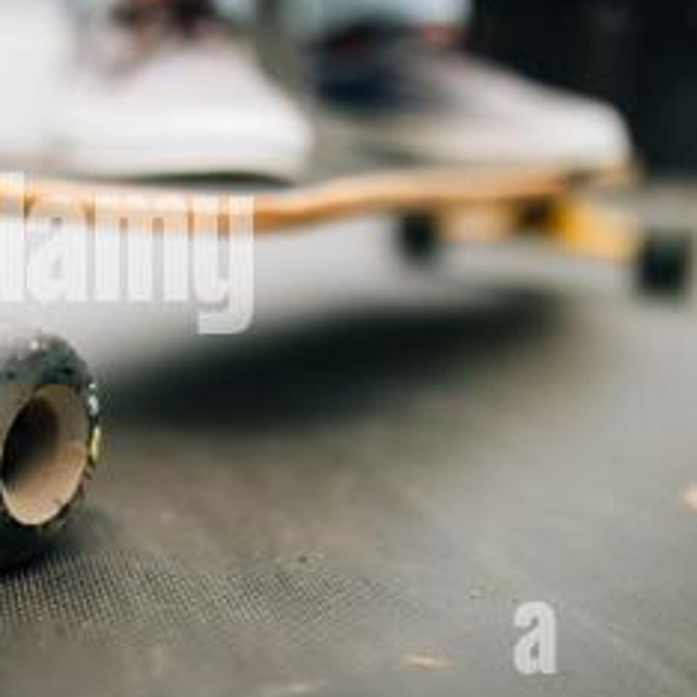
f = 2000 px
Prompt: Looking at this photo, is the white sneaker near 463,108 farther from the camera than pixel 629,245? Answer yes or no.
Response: no

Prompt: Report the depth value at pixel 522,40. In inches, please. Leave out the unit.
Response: 78.2

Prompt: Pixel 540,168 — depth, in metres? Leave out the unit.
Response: 1.560

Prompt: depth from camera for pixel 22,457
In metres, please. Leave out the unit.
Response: 0.981

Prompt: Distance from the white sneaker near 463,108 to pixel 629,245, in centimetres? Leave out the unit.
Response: 39.4

